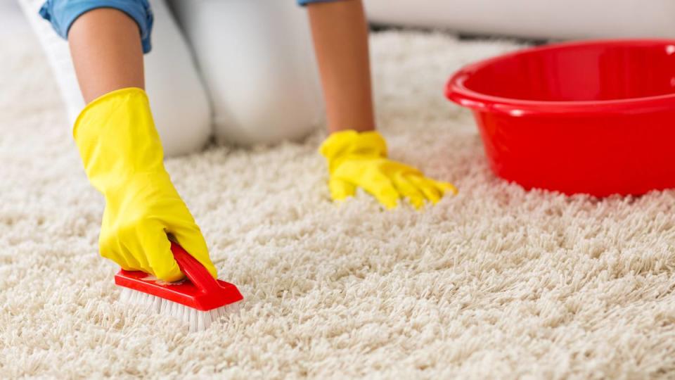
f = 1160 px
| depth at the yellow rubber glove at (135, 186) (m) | 1.25 |
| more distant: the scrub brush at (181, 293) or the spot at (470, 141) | spot at (470, 141) |
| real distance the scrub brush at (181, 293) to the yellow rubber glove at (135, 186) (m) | 0.13 |
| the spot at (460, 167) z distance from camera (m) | 1.68 |
